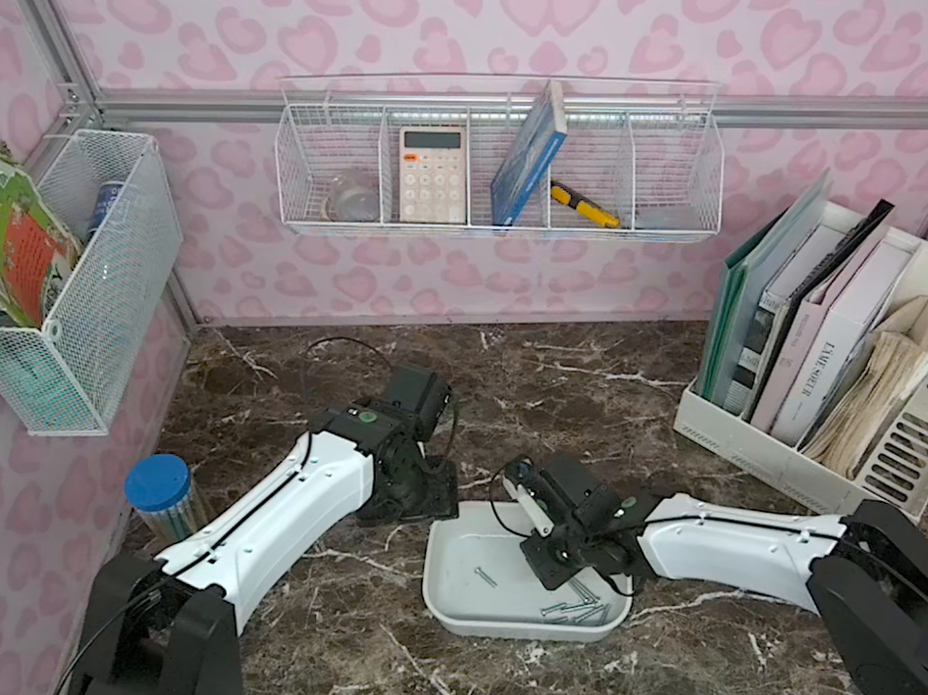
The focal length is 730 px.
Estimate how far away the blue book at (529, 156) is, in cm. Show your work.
Edge pixels: (493, 219), (565, 93)
True size ~ 19.1 cm
Apparent size = sqrt((565 - 493)**2 + (219 - 93)**2) = 145 px
Depth = focal length * true size / apparent size = 730 * 19.1 / 145 = 96.2 cm
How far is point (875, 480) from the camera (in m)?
1.026
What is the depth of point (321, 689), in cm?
85.5
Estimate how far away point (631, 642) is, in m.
0.888
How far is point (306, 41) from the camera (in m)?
0.924
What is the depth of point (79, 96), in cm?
92.9
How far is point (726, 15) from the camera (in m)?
0.904
